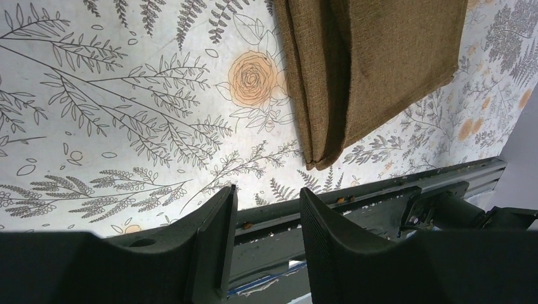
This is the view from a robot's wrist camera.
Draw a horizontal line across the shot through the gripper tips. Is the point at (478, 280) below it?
Yes.

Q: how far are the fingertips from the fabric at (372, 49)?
The gap is 176 mm.

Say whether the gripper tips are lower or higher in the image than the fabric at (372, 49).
The gripper tips are lower in the image.

